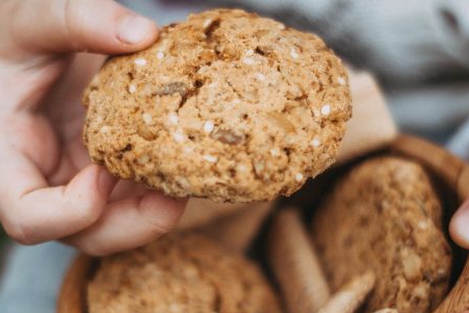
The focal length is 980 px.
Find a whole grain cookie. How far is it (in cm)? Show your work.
Pixel: (220, 109)
Opposite edges: (85, 120), (349, 99)
Apparent size = sqrt((349 - 85)**2 + (120 - 99)**2) = 265 px
Actual size ~ 7.3 cm
Distance = focal length * actual size / apparent size = 980 * 7.3 / 265 = 27.0 cm
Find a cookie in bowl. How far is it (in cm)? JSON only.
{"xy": [189, 304], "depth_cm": 31.4}
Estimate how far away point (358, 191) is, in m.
0.335
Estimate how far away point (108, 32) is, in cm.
29.1
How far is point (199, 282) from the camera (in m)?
0.321
